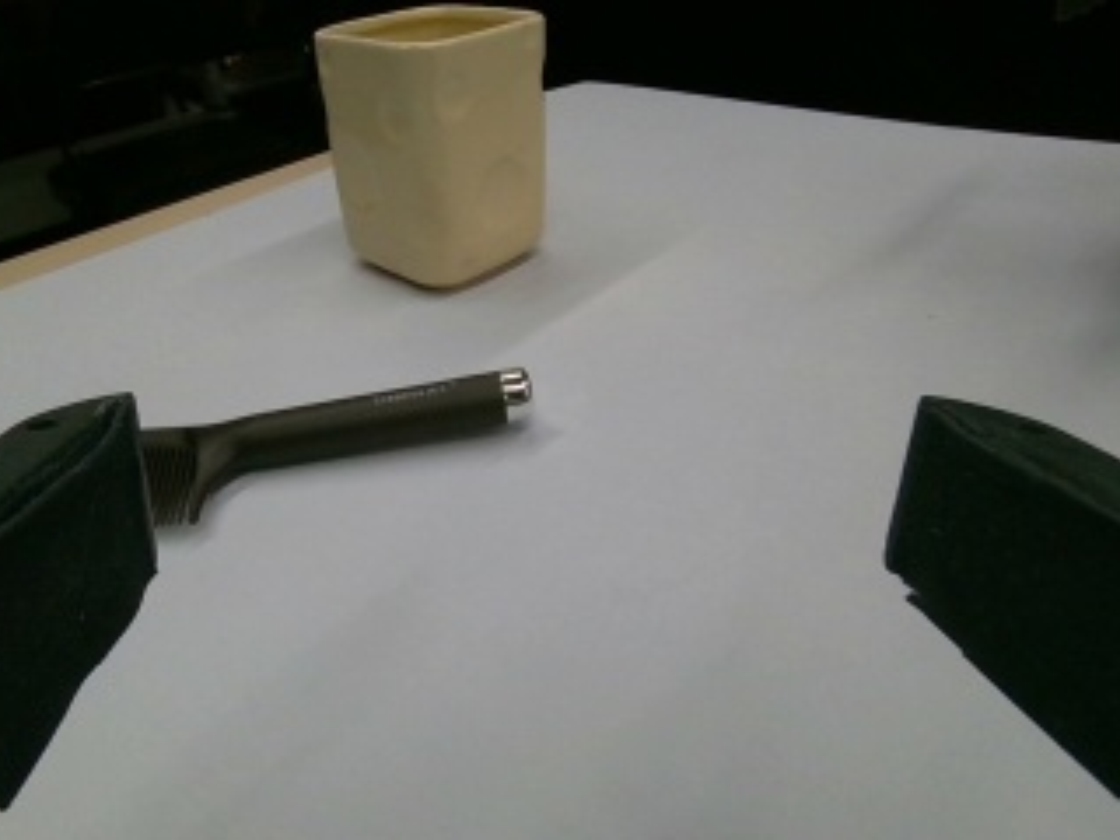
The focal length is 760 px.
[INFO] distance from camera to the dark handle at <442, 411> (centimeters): 25.6
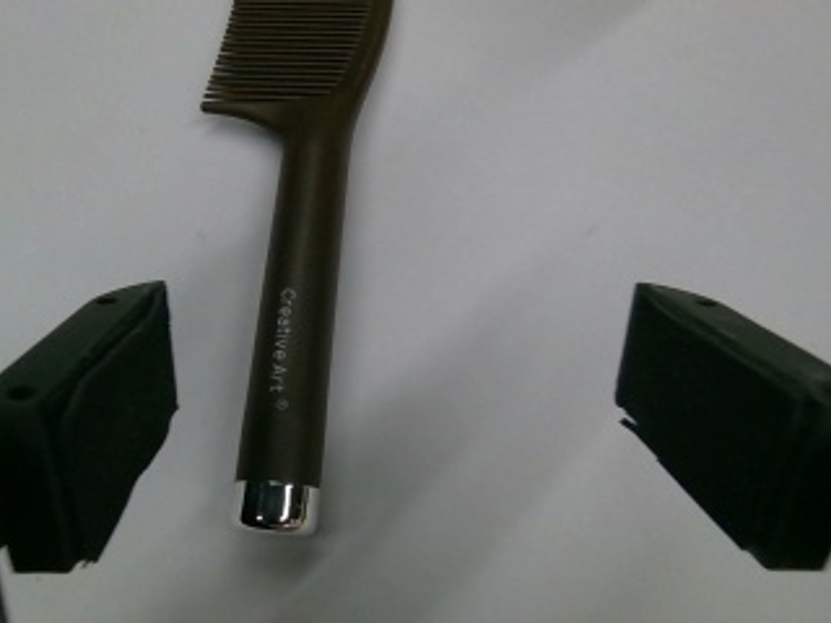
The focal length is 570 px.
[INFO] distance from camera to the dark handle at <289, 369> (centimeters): 12.7
